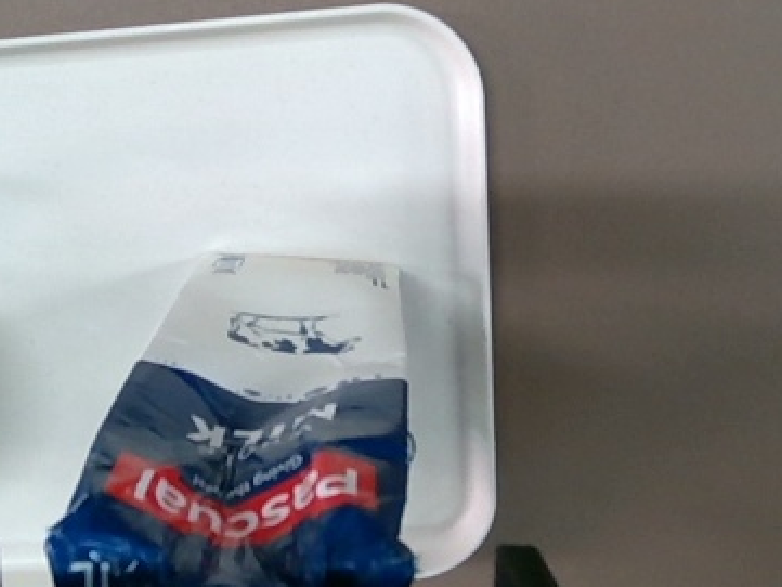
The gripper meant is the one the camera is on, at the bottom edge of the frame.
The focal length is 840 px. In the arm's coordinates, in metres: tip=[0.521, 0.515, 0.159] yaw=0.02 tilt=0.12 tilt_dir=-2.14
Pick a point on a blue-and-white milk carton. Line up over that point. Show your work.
Blue-and-white milk carton: at (252, 453)
Spot straight below the gripper: (255, 566)
Offset right in the image ≈ -0.002 m
Offset up in the image ≈ 0.016 m
Image right, in the arm's axes = (cos(yaw), sin(yaw)) = (cos(0.02), sin(0.02)) = (1.000, 0.020)
Image up, in the arm's axes = (-sin(yaw), cos(yaw)) = (-0.020, 1.000)
Move = offset right × image right + offset up × image up = -0.002 × (1.000, 0.020) + 0.016 × (-0.020, 1.000) = (-0.002, 0.016) m
Goal = tip + move = (0.521, 0.515) + (-0.002, 0.016) = (0.519, 0.531) m
Distance to move = √((-0.002)² + 0.016²) = 0.016 m
Lined up before the move (within 0.02 m)? 0.016 < 0.02, so yes
